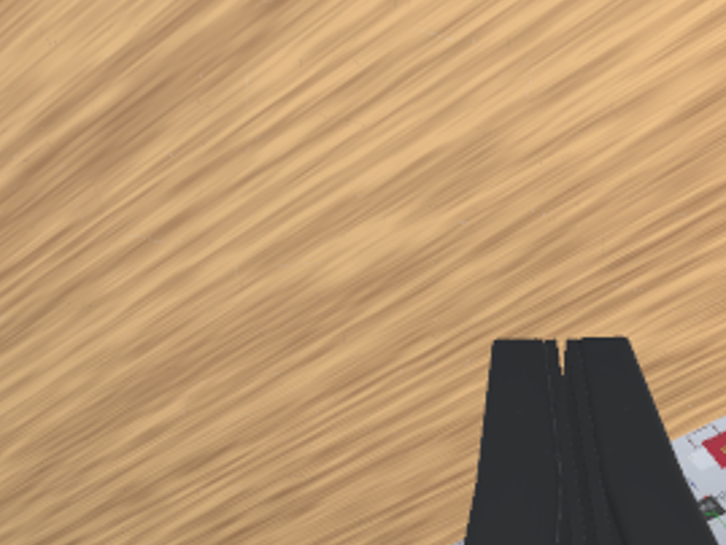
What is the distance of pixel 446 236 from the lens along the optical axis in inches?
15.98

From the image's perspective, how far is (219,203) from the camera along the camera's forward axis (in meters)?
0.398

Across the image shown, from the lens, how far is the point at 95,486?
0.510m

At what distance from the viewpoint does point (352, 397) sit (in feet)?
1.533

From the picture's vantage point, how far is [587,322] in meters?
0.435

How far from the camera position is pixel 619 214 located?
1.304ft

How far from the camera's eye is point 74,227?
1.333ft
